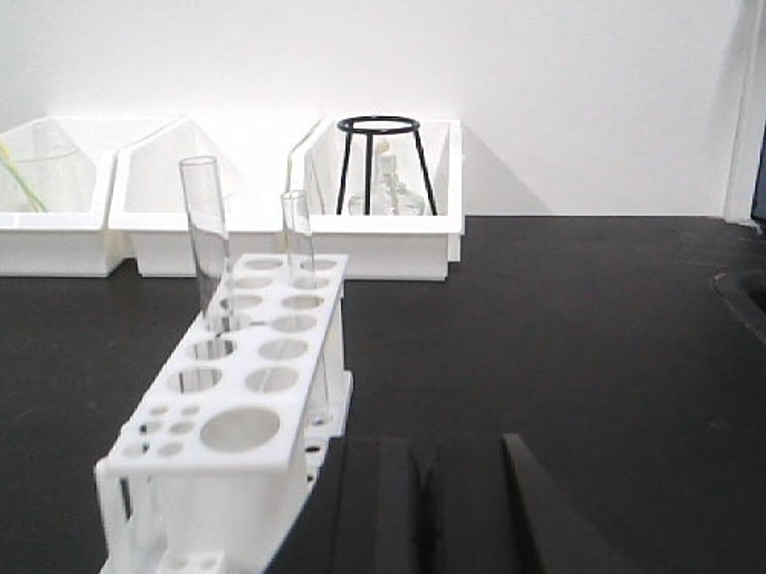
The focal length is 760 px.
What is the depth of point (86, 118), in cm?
85.8
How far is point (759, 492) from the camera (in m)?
0.416
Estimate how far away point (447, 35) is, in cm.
81.9
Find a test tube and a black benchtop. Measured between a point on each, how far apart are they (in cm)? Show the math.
Test tube: at (197, 172), depth ≈ 35.2 cm
Black benchtop: at (581, 335), depth ≈ 59.3 cm
Gap across the image ≈ 24.7 cm
Depth gap = 59.3 - 35.2 = 24.1 cm
Total distance = √(gap across the image² + depth gap²) = √(24.7² + 24.1²) = 34.5 cm
